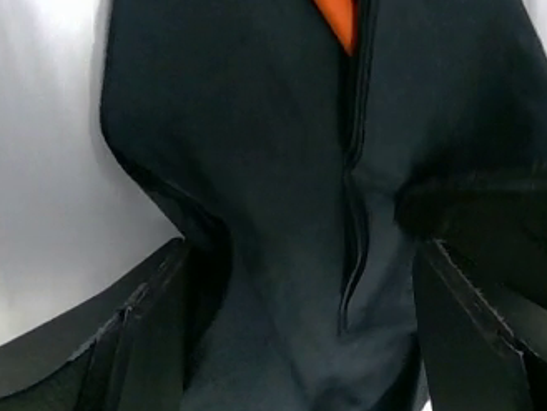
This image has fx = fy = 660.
If you stretched a string from the point at 276,190 straight to the point at 102,162, how long would it be? [centimeters] 4.2 cm
Tell me the distance from the viewpoint to the point at 102,162. [centimeters] 14.0 cm
Could you estimate how far the point at 202,401 is from the camera? [centimeters] 16.9 cm
Camera-to-point at 78,353 range? [centimeters] 8.7 cm
the point at 35,137 vs the point at 321,403, which is further away the point at 321,403
What's the depth of the point at 185,59 in this frame? [centimeters] 13.8 cm
Is the point at 276,190 more than 30 cm from where the picture was taken? Return a boolean. false
